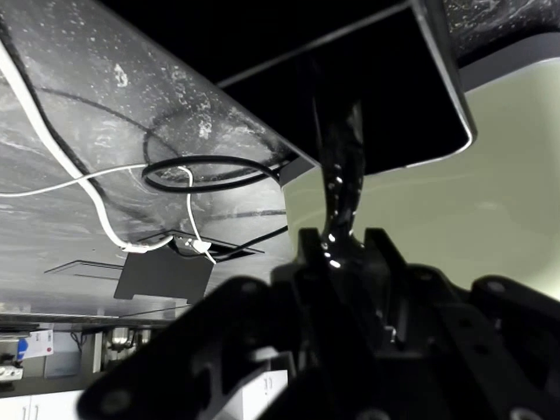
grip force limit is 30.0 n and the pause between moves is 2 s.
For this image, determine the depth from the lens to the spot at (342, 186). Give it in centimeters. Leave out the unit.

15.1

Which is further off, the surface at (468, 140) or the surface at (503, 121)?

surface at (503, 121)

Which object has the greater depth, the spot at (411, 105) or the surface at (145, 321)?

surface at (145, 321)

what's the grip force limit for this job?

30.0 n

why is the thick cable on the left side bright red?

it isn't red, the thick cable on the left is white.

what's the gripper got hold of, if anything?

a dark, shiny, long thin object

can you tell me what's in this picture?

a black gripper with a shiny dark item in front of a black rectangular object, over a speckled grey surface with white and black cables and a pale yellow-green surface to the right.

